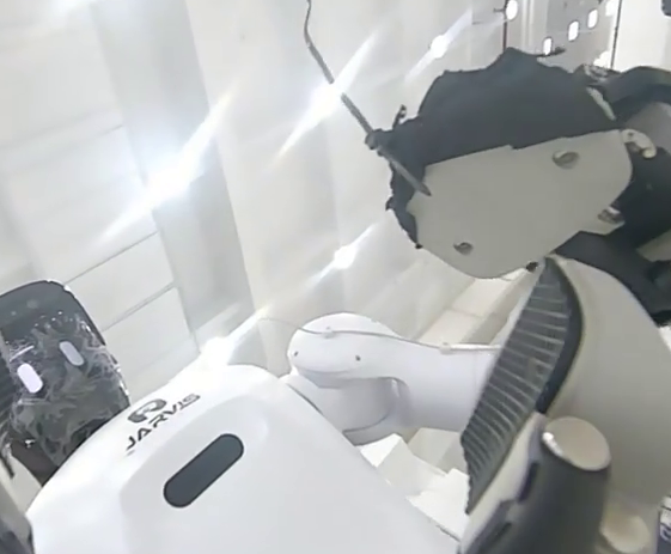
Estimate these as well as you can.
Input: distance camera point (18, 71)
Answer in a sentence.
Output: Seen from the camera, point (18, 71) lies at a depth of 4.1 m.
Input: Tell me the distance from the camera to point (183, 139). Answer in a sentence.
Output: The distance from the camera to point (183, 139) comes out to 5.2 m.
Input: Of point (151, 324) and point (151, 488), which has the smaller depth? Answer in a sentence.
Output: Comparing how far point (151, 324) and point (151, 488) are from the camera, the nearer is point (151, 488).
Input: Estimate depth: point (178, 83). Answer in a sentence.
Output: In this image, the depth of point (178, 83) is roughly 5.0 m.
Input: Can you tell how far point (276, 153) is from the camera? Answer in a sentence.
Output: From where the picture was taken, point (276, 153) is about 5.5 m away.
